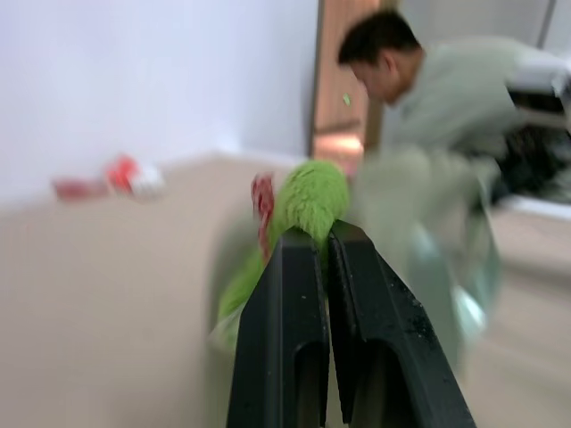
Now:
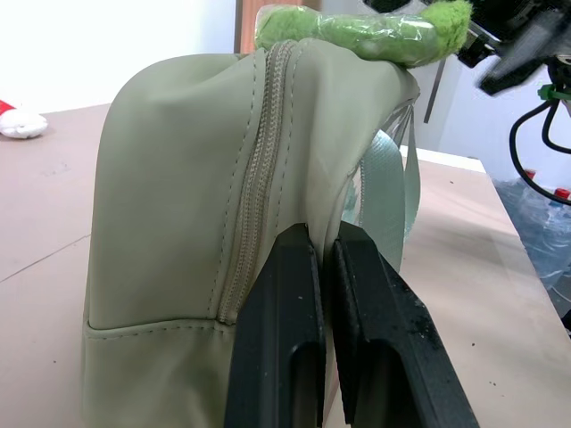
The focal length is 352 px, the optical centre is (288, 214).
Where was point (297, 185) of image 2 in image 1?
hidden
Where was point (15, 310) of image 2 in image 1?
[162, 355]
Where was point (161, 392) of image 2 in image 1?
out of view
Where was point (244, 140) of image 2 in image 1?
hidden
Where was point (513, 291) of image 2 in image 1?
out of view
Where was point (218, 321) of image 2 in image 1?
hidden
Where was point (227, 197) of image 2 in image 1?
hidden
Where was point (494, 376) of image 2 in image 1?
out of view
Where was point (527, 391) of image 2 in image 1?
out of view
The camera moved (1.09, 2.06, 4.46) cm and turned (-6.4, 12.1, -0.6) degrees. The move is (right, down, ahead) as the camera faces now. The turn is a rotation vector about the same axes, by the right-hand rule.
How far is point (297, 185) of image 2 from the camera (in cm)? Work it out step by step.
Match in image 1: hidden, so can't triangulate
Depth: about 9.5 cm
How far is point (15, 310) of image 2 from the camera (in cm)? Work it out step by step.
Match in image 1: (162, 355)
Lens distortion: too large to triangulate
Depth: about 20.4 cm
